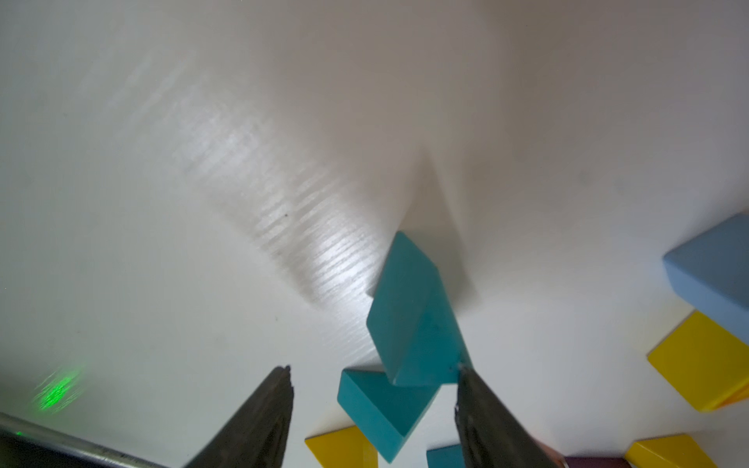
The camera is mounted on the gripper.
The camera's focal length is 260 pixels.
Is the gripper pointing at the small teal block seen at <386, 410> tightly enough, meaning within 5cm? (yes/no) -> yes
